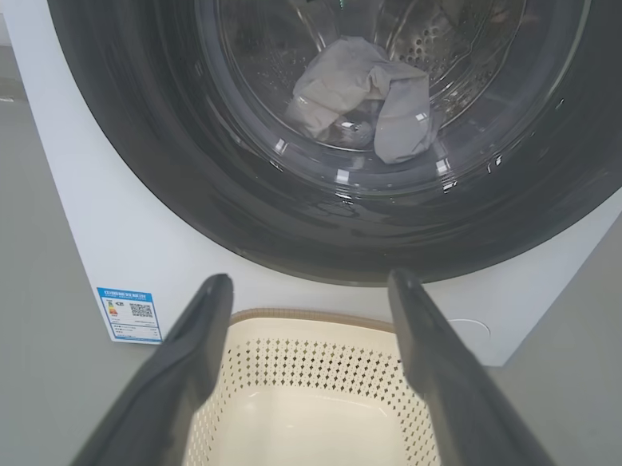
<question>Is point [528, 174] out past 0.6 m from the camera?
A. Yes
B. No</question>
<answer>B</answer>
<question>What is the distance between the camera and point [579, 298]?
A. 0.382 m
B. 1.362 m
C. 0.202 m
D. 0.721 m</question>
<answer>D</answer>
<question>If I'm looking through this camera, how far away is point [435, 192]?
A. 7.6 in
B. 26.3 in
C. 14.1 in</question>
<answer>C</answer>
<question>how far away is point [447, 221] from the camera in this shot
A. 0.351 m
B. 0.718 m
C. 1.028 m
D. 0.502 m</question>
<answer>A</answer>
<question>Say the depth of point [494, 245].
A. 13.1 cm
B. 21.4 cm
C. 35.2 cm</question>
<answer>C</answer>
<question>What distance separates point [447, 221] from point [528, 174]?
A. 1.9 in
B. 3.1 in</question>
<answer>B</answer>
